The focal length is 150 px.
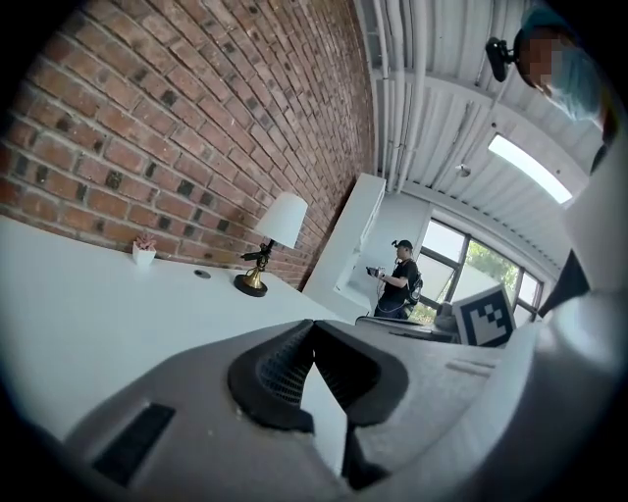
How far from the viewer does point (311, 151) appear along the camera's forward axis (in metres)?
0.734

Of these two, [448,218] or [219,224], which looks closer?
[219,224]

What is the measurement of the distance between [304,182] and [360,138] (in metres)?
0.908

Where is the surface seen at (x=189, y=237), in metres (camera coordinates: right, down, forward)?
(-0.413, -0.039, 0.406)

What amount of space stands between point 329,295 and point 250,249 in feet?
2.762

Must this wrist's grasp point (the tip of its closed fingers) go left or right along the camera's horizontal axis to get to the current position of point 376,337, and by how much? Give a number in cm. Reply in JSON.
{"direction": "right", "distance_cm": 2.8}

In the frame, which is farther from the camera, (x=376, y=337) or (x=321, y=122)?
(x=321, y=122)

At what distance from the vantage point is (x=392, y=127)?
4.374ft

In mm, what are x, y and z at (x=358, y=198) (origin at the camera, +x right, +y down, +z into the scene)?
(427, -494, 1363)

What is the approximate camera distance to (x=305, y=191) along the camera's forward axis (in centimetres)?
86.3

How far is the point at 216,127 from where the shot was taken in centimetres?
32.1

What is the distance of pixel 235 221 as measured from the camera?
543 mm

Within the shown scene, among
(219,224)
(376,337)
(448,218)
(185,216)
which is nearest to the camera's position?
(376,337)

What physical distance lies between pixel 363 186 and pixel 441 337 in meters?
1.498

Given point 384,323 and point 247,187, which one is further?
point 247,187

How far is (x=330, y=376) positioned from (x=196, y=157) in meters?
0.554

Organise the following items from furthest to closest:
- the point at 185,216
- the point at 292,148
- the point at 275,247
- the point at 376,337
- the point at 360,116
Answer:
1. the point at 360,116
2. the point at 275,247
3. the point at 292,148
4. the point at 185,216
5. the point at 376,337

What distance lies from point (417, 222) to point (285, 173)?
2.622m

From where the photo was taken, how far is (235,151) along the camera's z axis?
1.363 feet

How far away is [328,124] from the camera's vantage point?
0.730 m

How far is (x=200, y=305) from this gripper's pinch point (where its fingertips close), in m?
0.353

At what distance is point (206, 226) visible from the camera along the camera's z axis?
44.7cm

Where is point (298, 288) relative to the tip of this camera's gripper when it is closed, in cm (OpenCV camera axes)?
(-16.4, 33.6, 131.7)

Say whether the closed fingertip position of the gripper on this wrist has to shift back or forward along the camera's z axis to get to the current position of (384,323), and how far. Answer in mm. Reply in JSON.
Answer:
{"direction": "forward", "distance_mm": 48}

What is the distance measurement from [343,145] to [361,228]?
0.716 meters

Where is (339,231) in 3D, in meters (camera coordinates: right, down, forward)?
(0.227, -0.163, 1.356)

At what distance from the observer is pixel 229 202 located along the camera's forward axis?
0.485 metres
